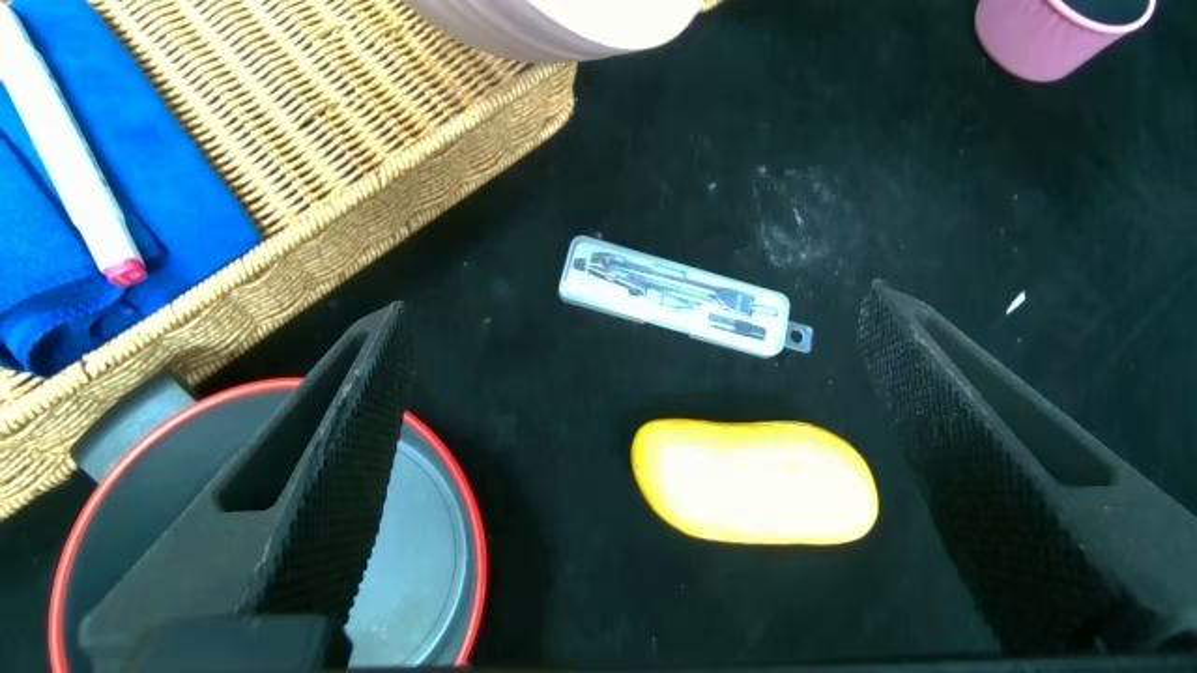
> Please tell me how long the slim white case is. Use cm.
14.5 centimetres
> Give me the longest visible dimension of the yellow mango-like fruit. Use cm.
11.2 centimetres
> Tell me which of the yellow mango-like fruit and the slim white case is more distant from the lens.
the slim white case
